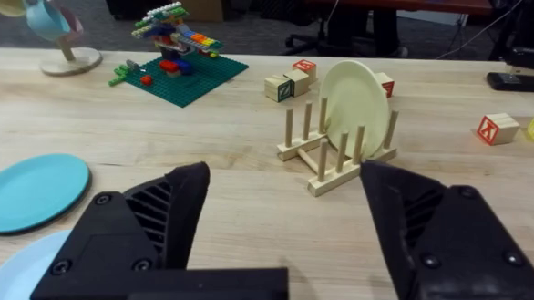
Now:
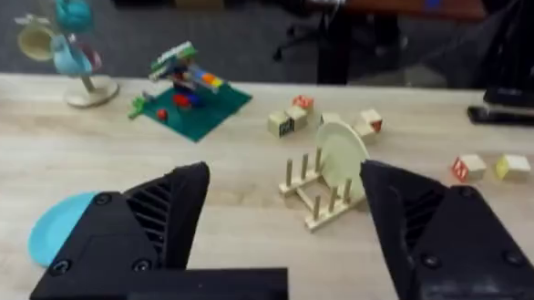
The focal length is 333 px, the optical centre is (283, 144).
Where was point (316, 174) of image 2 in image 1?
[321, 134]
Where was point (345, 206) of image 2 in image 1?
[356, 165]
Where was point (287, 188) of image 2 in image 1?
[286, 148]
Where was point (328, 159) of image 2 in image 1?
[335, 113]
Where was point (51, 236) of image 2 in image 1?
[2, 200]
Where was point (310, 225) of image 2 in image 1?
[314, 186]
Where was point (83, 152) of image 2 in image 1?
[53, 117]
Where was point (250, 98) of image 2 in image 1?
[245, 67]
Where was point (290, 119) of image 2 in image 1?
[290, 81]
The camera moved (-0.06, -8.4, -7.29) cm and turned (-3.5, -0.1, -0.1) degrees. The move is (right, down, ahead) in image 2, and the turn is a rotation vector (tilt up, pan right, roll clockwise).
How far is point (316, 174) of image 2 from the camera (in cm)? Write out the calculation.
Same point in image 1: (321, 134)
Lens distortion: small
Without the rotation = (321, 134) rotated by (3.5, 0.1, 0.1) degrees = (322, 114)
Disparity in y = 114 - 174 = -60 px
Pixels from centre = 114 - 144 = -30 px
Depth = (focal length * move down - pixels from centre * move ahead) / disparity = (333 * (-8.4) - (-30) * (-7.29)) / (-60) = (-2797.2 - 218.7) / (-60) = -3015.9 / (-60) = 50.3 cm
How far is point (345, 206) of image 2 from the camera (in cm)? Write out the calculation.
Same point in image 1: (356, 165)
Lens distortion: small
Without the rotation = (356, 165) rotated by (3.5, 0.1, 0.1) degrees = (356, 145)
Disparity in y = 145 - 206 = -61 px
Pixels from centre = 145 - 144 = 1 px
Depth = (focal length * move down - pixels from centre * move ahead) / disparity = (333 * (-8.4) - 1 * (-7.29)) / (-61) = (-2797.2 - (-7.29)) / (-61) = -2789.91 / (-61) = 45.7 cm
